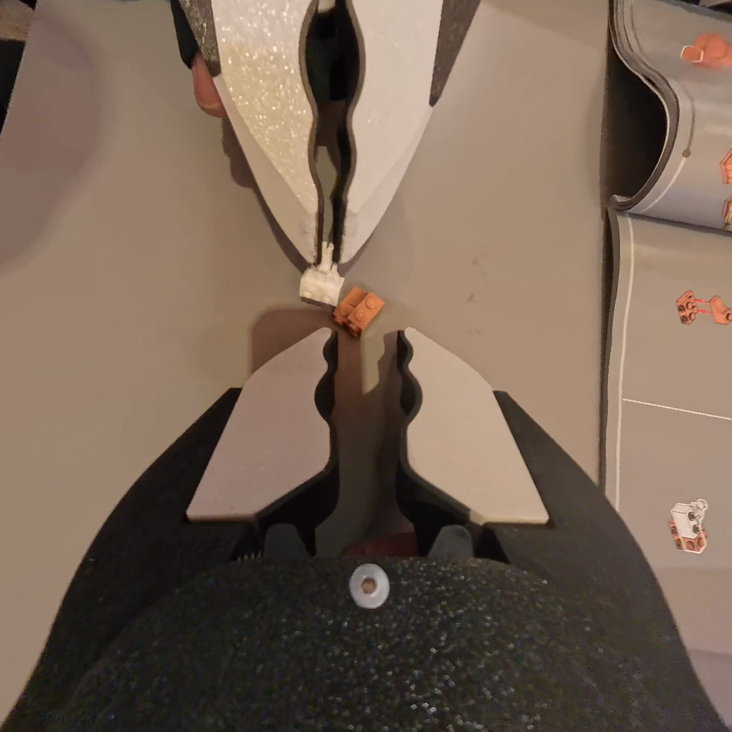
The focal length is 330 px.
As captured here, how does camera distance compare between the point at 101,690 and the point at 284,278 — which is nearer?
the point at 101,690

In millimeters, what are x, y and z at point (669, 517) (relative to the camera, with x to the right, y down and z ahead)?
(128, 64, 142)

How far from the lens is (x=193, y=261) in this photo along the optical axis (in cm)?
15.1

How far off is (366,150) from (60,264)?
145mm

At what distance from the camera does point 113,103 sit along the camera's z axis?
16.1 centimetres

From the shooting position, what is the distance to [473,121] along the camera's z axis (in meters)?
0.172

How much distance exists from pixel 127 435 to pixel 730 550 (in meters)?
0.256

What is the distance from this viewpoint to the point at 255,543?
6.6 cm

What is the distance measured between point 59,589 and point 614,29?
384mm

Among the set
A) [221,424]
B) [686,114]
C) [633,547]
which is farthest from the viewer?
[686,114]

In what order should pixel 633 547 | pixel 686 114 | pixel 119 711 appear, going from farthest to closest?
1. pixel 686 114
2. pixel 633 547
3. pixel 119 711

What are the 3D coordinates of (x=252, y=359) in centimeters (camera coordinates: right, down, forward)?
(-5.0, -0.3, 14.6)

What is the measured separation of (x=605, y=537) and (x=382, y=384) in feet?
0.316

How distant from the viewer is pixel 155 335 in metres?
0.145

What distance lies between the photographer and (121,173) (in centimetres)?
15.6

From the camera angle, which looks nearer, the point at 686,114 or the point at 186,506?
the point at 186,506

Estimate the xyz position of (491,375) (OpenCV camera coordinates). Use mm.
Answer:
(57, 4, 151)

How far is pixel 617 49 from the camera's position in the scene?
178 mm

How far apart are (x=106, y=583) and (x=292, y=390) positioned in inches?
2.07

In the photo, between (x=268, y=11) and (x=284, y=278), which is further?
(x=284, y=278)

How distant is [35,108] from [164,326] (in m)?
0.130

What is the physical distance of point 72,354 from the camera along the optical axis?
141mm

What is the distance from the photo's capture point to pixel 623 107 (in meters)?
0.179
